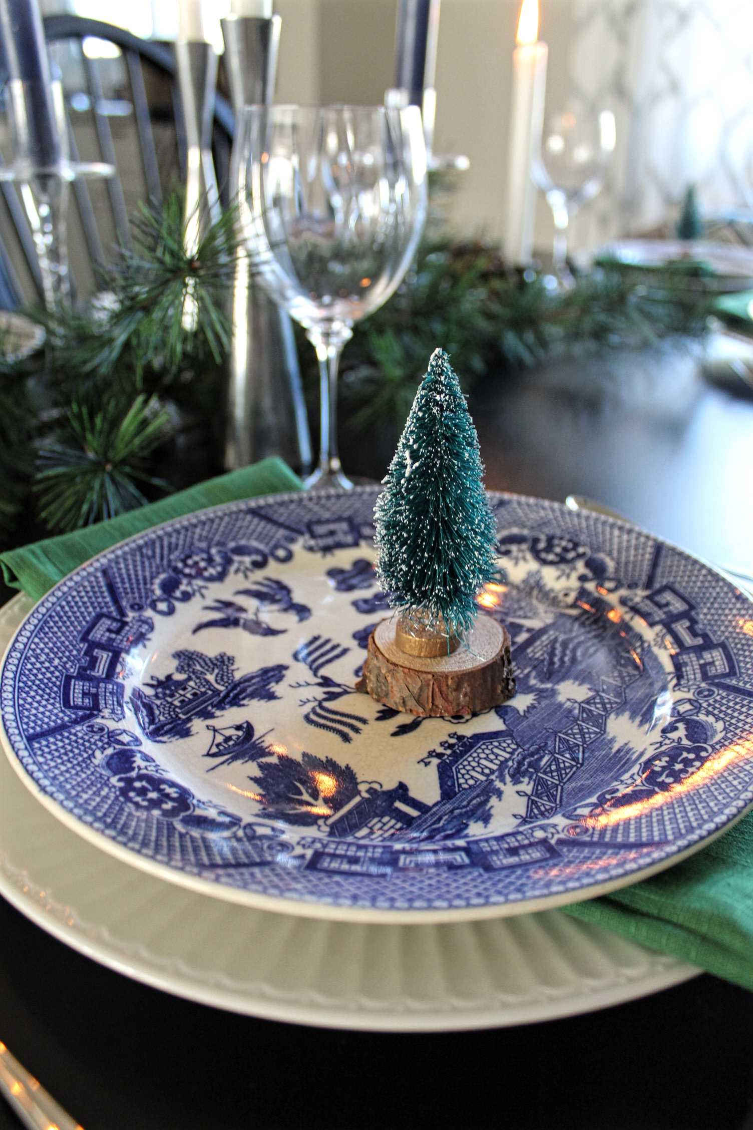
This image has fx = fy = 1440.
How far into the scene is the wine glass stem at column 329, row 407, counting from the camera?
A: 73.2 cm
B: 28.8 cm
C: 45.9 cm
D: 18.1 cm
A
what is distance between point column 429, row 316 and the wine glass stem at column 329, row 407
A: 128.8 cm
B: 37.3 cm
C: 20.0 cm
D: 69.3 cm
C
Need to know how much deeper the silver candlestick holder at column 251, row 306 is than the wood slice base at column 440, row 673.
A: 20.3 cm
B: 42.1 cm
A
